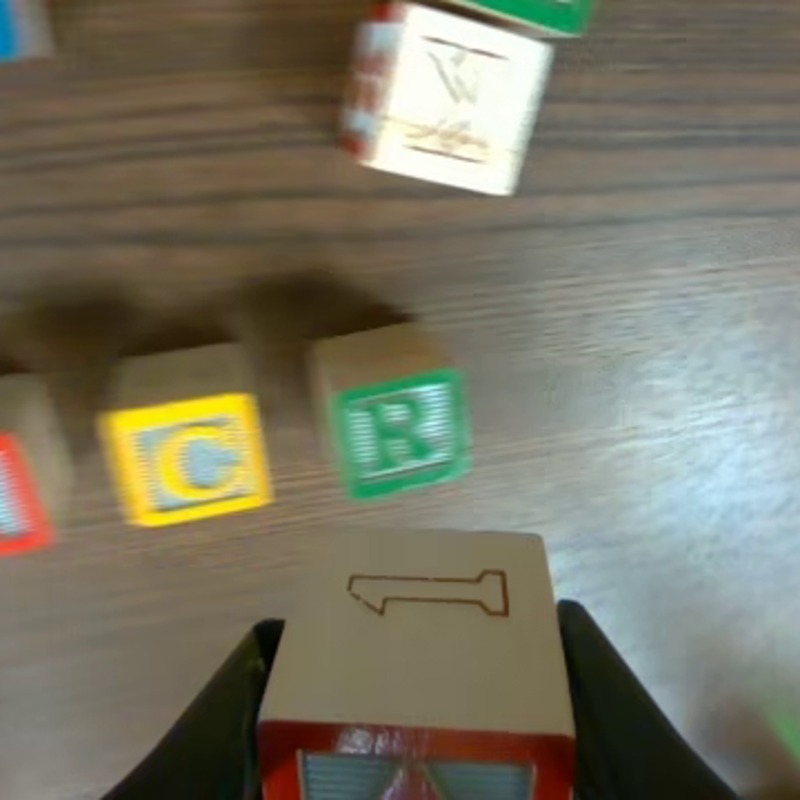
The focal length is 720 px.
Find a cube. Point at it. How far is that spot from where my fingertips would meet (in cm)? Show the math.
Where the fingertips would meet: pixel (395, 656), depth ≈ 9.5 cm
Cube: pixel (183, 434), depth ≈ 15.5 cm
Ahead = object depth - fingertip depth = 15.5 - 9.5 = 6.0 cm
Right of the fingertips ≈ -4.6 cm
Down from the fingertips ≈ -2.7 cm
Distance = √(ahead² + right² + down²) = √(6.0² + (-4.6)² + (-2.7)²) = 8.0 cm
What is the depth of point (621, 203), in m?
0.188
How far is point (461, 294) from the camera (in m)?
0.189
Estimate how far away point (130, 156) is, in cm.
15.5
